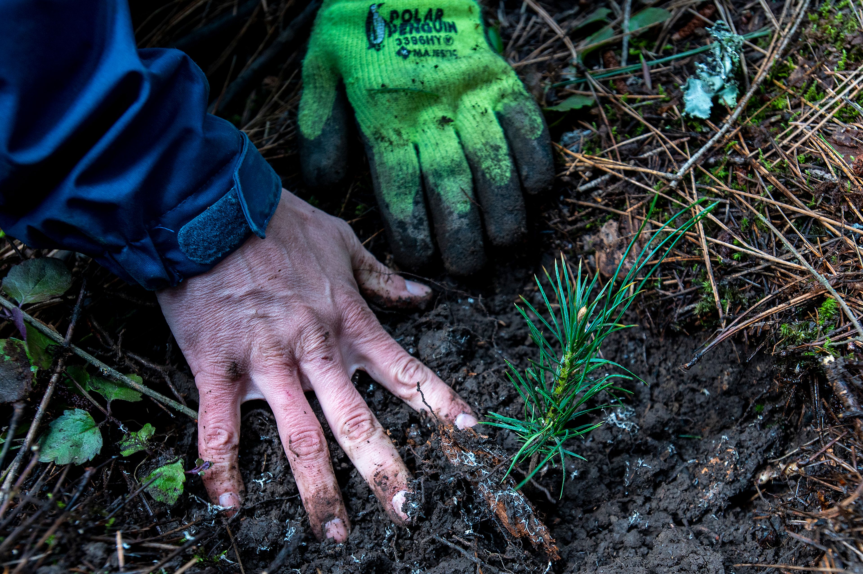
Q: How far is pixel column 136, row 256 located from the navy blue fabric cuff at column 204, row 226 in centimeters?
A: 4.0 centimeters
Q: How far is pixel column 380, row 80 located from the exposed root at column 493, row 487 in centimeters?
A: 30.5 centimeters
Q: How far is pixel column 336, row 443 located from pixel column 312, row 236 in centimeters?
A: 14.0 centimeters
Q: Need depth of the exposed root at column 493, row 487 from the camera. Answer in centimeters.
A: 30.4 centimeters
Q: Okay, how far behind the navy blue fabric cuff at column 204, row 226 does pixel column 312, row 236 sit in centimeters?
A: 5.9 centimeters
